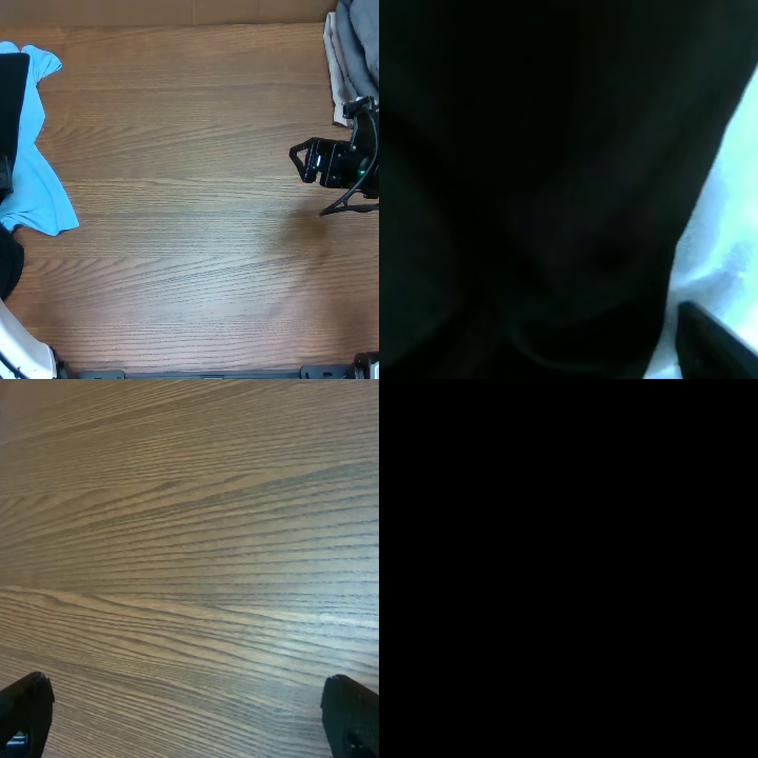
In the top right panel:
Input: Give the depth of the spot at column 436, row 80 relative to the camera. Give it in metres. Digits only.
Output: 0.089
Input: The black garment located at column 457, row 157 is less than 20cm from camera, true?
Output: Yes.
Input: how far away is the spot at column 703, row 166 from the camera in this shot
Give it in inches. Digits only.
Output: 4.0
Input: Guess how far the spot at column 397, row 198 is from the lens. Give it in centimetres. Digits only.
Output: 9.9
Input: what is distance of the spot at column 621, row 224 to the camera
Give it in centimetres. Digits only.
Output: 10.1
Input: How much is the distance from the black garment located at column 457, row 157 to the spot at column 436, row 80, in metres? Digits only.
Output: 0.020
